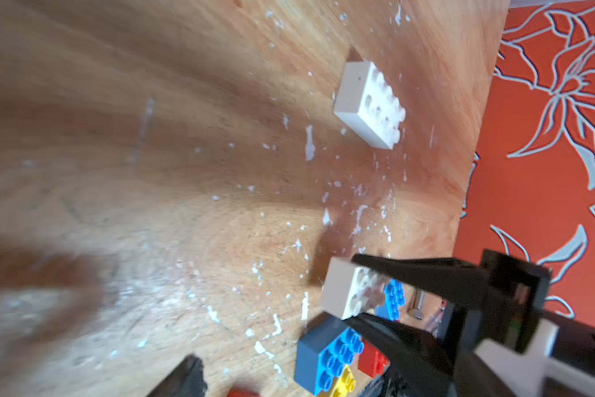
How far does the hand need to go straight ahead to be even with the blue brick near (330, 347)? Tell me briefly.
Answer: 3.2 inches along the approach axis.
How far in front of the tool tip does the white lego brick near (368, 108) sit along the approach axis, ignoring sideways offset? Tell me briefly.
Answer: Around 4.9 inches to go.
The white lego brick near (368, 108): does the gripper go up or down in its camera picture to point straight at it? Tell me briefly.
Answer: Direction: up.
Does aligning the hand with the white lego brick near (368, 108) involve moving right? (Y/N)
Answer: Y.
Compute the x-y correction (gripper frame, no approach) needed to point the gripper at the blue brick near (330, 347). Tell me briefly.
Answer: Move the gripper 0.3 inches right and 3.6 inches down.
